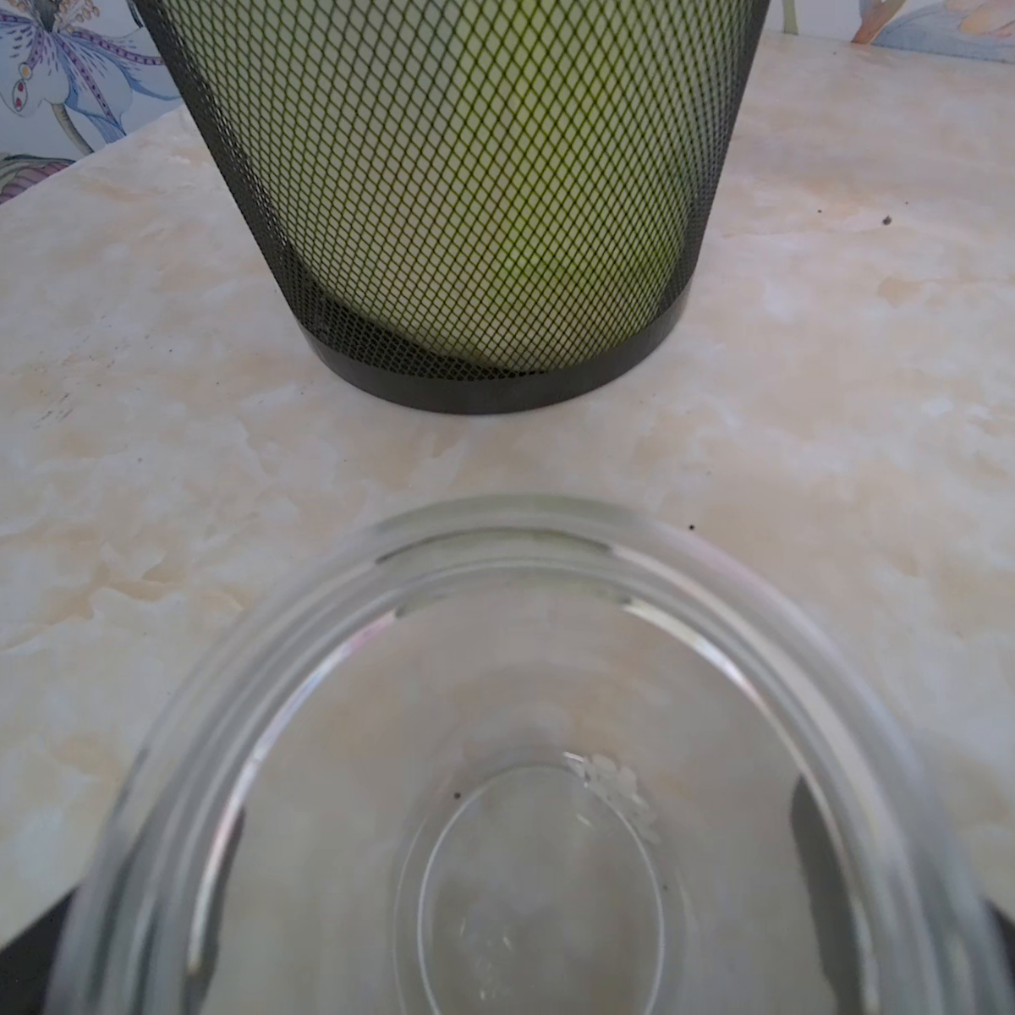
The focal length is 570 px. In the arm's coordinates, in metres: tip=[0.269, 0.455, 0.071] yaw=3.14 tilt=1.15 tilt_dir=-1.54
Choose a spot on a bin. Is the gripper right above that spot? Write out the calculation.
Bin: pixel (472, 176)
Going straight down, the gripper lands at: (538, 864)
Gap right in the image ≈ -0.011 m
Gap up in the image ≈ 0.138 m
Image right, in the arm's axes = (cos(yaw), sin(yaw)) = (cos(3.14), sin(3.14)) = (-1.000, 0.002)
Image up, in the arm's axes = (-sin(yaw), cos(yaw)) = (-0.002, -1.000)
Move = gap right * image right + gap up * image up = -0.011 * (-1.000, 0.002) + 0.138 * (-0.002, -1.000) = (0.011, -0.138) m
Target = tip + move = (0.269, 0.455) + (0.011, -0.138) = (0.280, 0.317) m
Length of the move = sqrt(0.011^2 + (-0.138)^2) = 0.138 m
Lined up (within 0.02 m)? 0.138 >= 0.02, so no
